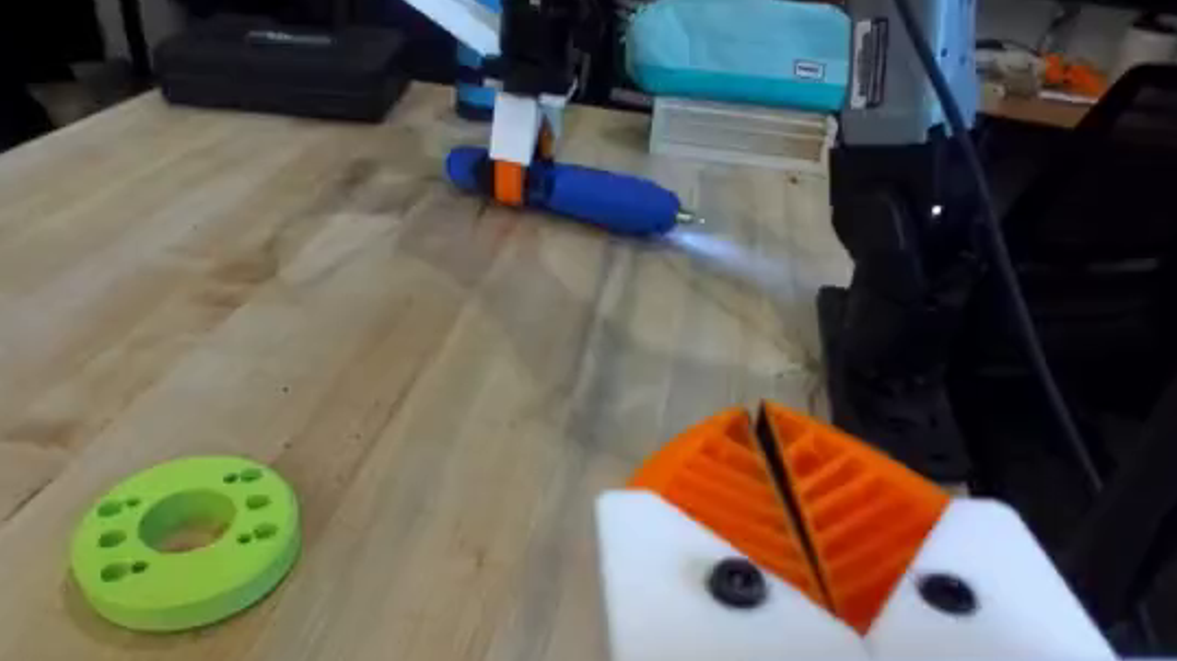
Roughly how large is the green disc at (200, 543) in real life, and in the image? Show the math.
Actual size ≈ 8.9 cm
Edge pixels: (73, 543), (298, 543)
Size in pixels = 298 - 73 = 225 px
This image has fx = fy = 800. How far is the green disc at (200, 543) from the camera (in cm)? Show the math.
Distance from the camera = focal length × actual size / size in pixels = 800 × 8.9 / 225 = 31.6 cm
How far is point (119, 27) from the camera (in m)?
2.373
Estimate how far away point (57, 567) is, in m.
0.337
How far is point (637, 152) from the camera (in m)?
0.834
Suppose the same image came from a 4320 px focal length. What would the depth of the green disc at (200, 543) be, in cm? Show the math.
Distance from the camera = focal length × actual size / size in pixels = 4320 × 8.9 / 225 = 170.9 cm
